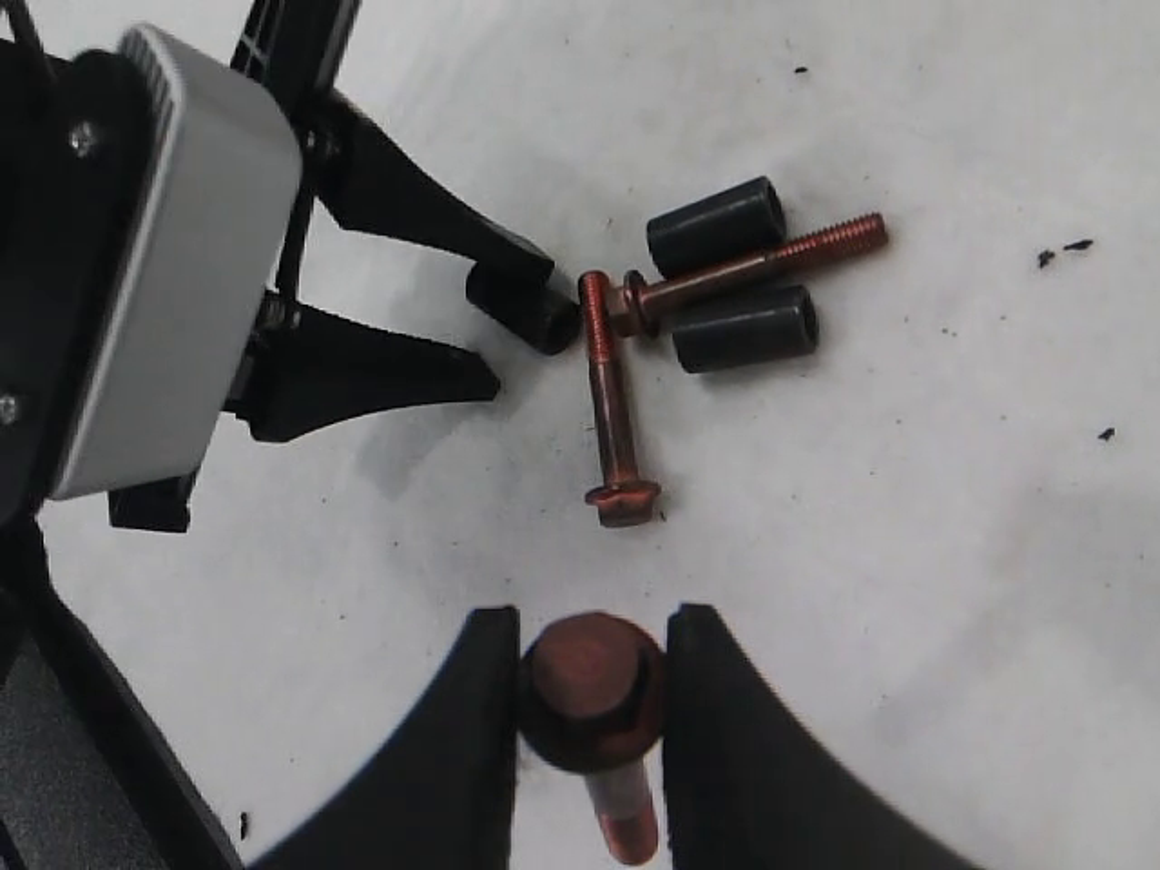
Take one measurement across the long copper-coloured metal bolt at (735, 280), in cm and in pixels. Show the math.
Actual size ≈ 7.1 cm
Endpoints: (610, 311), (883, 245)
Apparent size = √((883 − 610)² + (311 − 245)²) = 281 px
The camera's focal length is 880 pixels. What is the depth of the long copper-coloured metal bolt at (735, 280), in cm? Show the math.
Depth = focal length × actual size / apparent size = 880 × 7.1 / 281 = 22.2 cm
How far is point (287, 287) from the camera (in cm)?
20.8
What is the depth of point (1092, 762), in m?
0.184
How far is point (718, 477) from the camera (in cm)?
22.9
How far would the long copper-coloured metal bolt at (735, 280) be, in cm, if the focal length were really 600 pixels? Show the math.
Depth = focal length × actual size / apparent size = 600 × 7.1 / 281 = 15.2 cm
